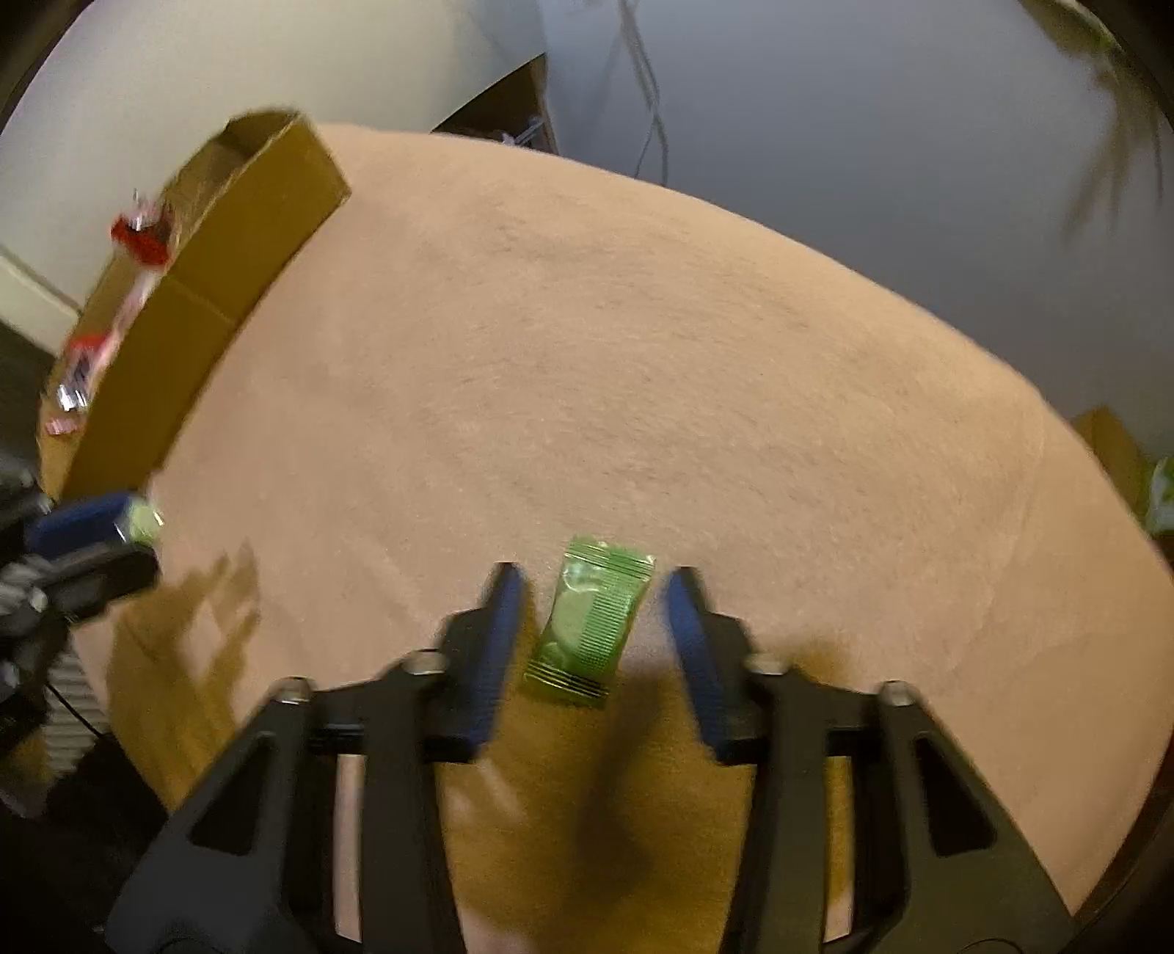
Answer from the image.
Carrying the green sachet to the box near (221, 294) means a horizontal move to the left in the frame.
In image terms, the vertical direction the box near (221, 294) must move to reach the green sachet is down.
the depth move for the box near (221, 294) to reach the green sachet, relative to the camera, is closer
